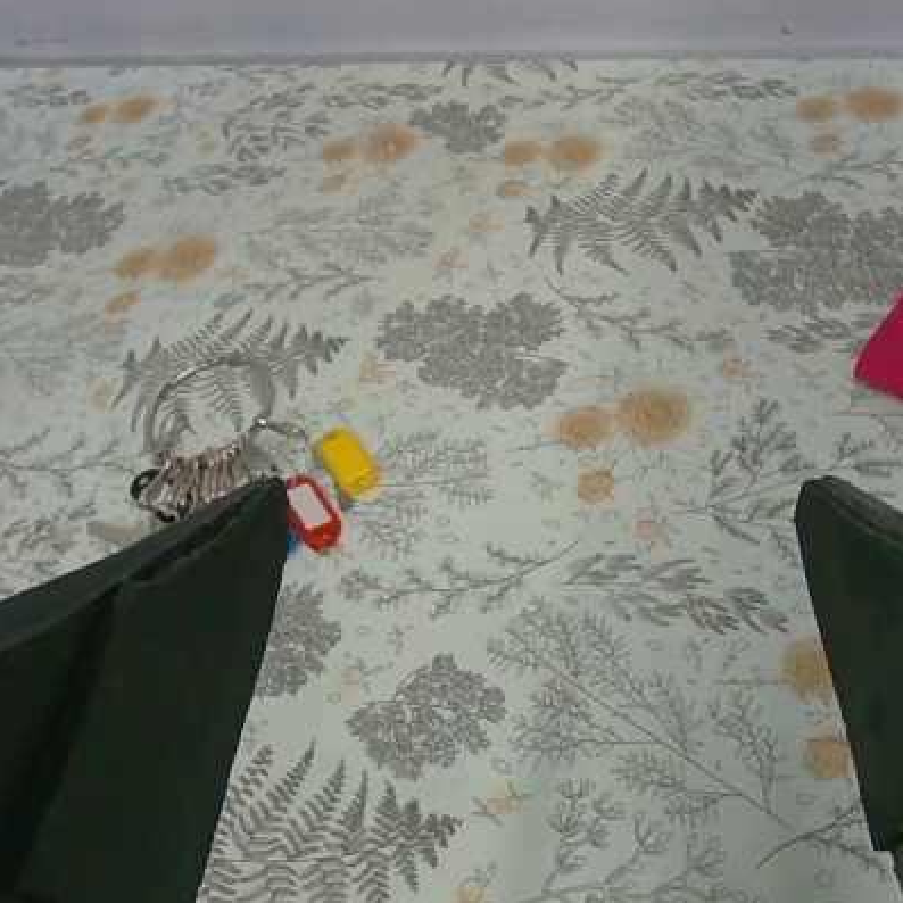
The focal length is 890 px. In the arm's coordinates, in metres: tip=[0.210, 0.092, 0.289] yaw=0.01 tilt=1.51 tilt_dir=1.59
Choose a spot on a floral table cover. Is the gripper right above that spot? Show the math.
Floral table cover: pixel (583, 292)
Where the gripper would land: (662, 828)
Gap right in the image ≈ -0.029 m
Gap up in the image ≈ 0.310 m
Image right, in the arm's axes = (cos(yaw), sin(yaw)) = (cos(0.01), sin(0.01)) = (1.000, 0.010)
Image up, in the arm's axes = (-sin(yaw), cos(yaw)) = (-0.010, 1.000)
Move = gap right * image right + gap up * image up = -0.029 * (1.000, 0.010) + 0.310 * (-0.010, 1.000) = (-0.032, 0.310) m
Goal = tip + move = (0.210, 0.092) + (-0.032, 0.310) = (0.178, 0.402) m
Length of the move = sqrt((-0.032)^2 + 0.310^2) = 0.312 m
Lined up (within 0.02 m)? 0.312 >= 0.02, so no
